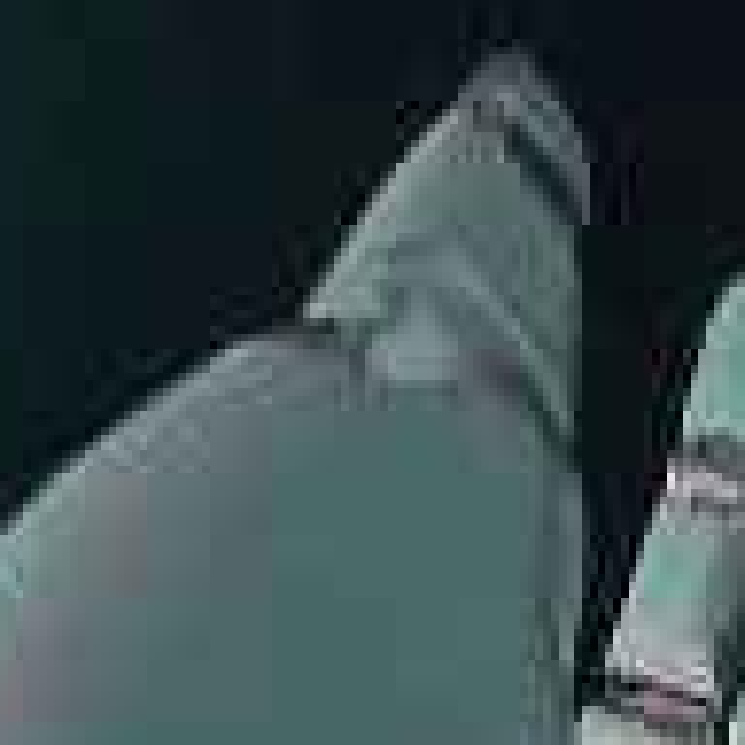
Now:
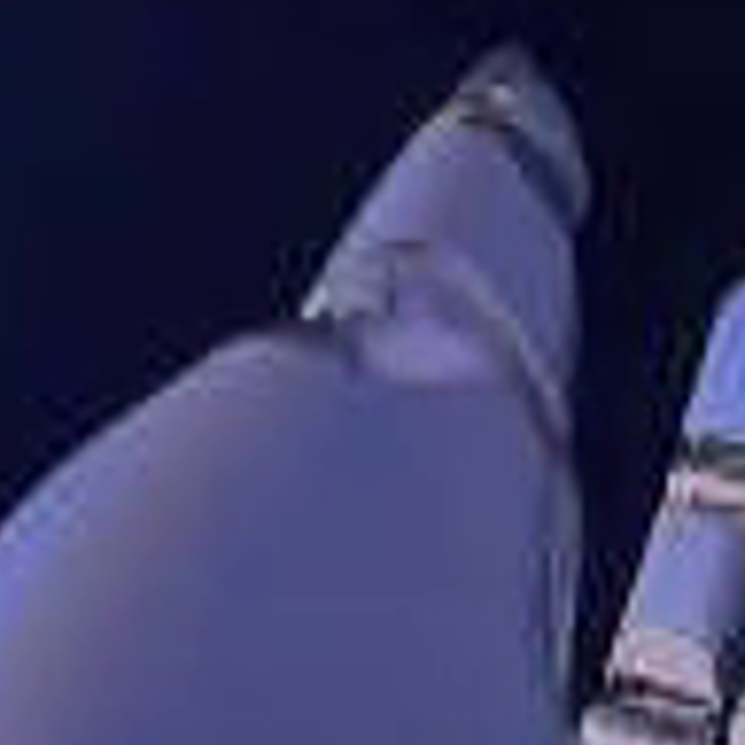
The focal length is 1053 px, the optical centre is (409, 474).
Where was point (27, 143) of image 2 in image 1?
[91, 211]
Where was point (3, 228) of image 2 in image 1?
[70, 297]
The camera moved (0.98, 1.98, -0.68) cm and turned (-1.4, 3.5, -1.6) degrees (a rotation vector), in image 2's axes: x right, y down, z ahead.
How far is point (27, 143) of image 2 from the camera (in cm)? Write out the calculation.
Match in image 1: (91, 211)
Lens distortion: too large to triangulate
Estimated depth ≈ 94.3 cm
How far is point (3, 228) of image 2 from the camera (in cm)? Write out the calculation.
Match in image 1: (70, 297)
Lens distortion: too large to triangulate
Estimated depth ≈ 92.7 cm
